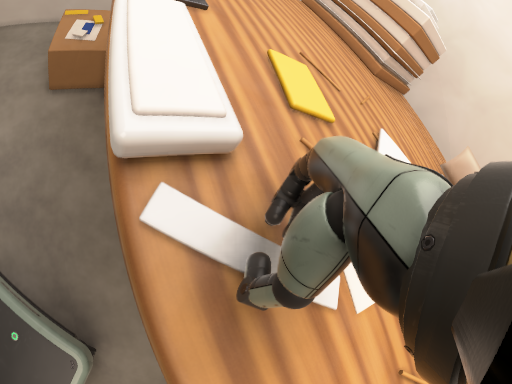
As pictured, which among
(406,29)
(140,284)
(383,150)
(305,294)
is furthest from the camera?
(406,29)

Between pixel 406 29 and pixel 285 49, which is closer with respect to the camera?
pixel 285 49

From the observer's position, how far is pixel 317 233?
88 mm

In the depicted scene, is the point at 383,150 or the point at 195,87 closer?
the point at 195,87

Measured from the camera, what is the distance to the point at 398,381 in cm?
19.3

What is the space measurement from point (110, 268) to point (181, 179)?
747mm

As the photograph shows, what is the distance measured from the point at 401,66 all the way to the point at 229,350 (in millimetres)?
1150

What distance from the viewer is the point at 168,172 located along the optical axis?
18.4cm

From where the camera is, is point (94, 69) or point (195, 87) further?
point (94, 69)

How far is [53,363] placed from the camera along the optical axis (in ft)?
1.07

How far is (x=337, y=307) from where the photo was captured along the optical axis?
0.20 m

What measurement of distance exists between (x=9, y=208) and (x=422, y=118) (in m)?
2.18

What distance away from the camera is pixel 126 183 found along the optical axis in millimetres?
162

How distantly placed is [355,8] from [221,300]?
117.1 cm

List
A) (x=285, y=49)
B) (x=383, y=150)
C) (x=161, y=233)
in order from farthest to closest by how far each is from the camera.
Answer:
(x=285, y=49) > (x=383, y=150) > (x=161, y=233)

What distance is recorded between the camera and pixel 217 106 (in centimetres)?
19.4

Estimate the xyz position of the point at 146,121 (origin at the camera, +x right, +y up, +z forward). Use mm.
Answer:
(-77, 49, 158)

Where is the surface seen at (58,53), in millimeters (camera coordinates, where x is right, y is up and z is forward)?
(-866, 608, 729)

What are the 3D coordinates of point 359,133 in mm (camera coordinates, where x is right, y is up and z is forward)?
(187, 106, 415)

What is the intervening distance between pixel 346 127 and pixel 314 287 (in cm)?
35.8

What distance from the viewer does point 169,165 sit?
0.19 meters

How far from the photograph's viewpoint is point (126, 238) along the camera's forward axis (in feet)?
0.49

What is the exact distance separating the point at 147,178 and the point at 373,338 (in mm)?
259
